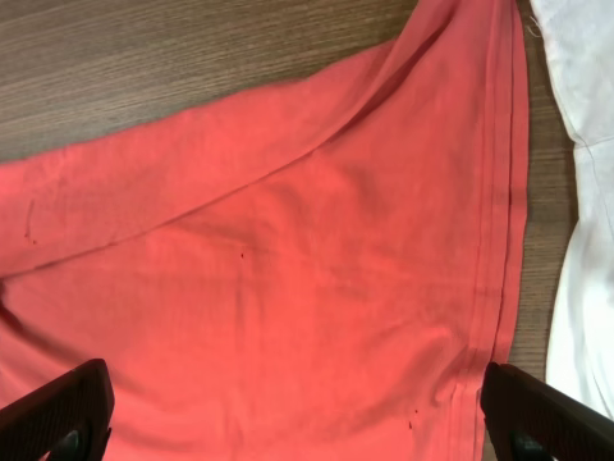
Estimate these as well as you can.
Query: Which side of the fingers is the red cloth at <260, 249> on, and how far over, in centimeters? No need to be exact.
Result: Just about 3 centimeters left.
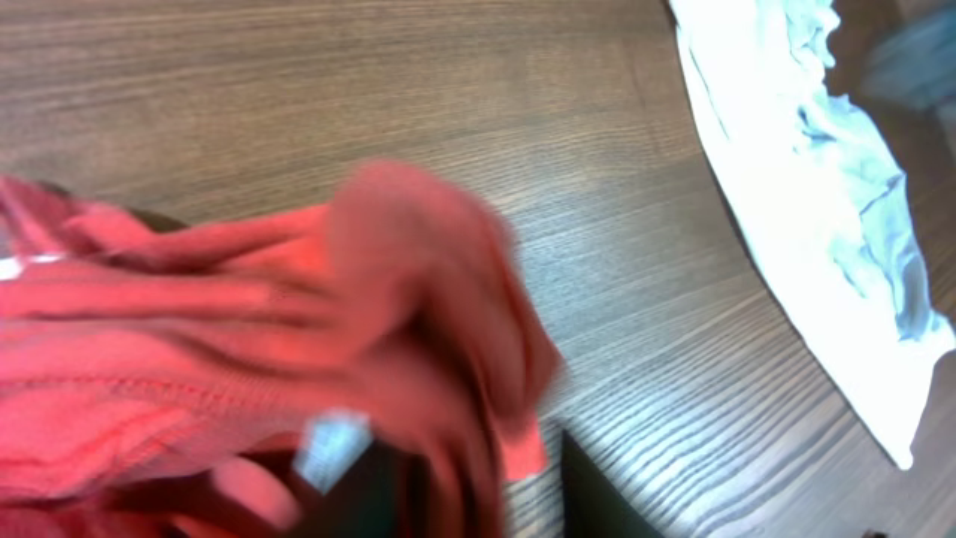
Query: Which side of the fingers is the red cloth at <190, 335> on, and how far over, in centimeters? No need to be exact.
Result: Just about 12 centimeters left.
